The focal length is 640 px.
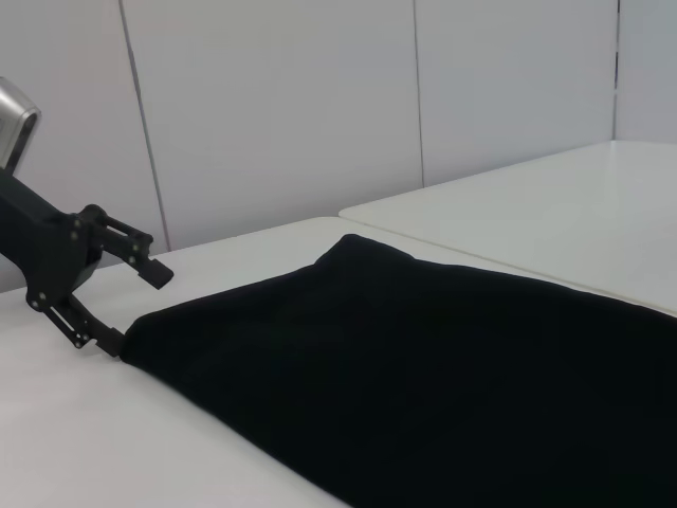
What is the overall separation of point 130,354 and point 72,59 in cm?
40.0

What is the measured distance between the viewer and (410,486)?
1.014ft

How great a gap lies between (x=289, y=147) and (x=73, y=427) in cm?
54.1

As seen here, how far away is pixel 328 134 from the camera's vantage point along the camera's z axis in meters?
0.888

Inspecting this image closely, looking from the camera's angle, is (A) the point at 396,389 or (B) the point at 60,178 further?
(B) the point at 60,178

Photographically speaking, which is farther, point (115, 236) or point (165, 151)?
point (165, 151)

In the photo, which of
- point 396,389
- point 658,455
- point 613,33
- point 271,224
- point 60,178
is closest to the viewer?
point 658,455

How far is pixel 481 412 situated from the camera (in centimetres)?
36.3

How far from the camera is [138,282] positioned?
65.3 centimetres

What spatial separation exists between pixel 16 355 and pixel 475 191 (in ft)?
2.007

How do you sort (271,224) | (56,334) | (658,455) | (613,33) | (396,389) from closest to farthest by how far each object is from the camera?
(658,455), (396,389), (56,334), (271,224), (613,33)

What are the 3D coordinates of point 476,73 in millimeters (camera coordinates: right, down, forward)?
(200, -276, 977)

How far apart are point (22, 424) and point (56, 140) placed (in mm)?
419

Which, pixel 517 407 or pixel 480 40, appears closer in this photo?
pixel 517 407

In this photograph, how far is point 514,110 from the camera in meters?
1.030

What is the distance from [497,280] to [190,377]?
274mm

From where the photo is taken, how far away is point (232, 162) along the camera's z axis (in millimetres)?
832

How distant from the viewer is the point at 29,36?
27.10 inches

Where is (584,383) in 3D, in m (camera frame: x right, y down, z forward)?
(0.142, 0.076, 0.383)

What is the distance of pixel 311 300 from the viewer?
53.7 centimetres

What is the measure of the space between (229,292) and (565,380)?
29.3 cm

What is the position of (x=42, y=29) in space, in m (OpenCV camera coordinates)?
(-0.323, -0.243, 0.693)

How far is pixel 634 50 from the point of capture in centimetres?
105.4
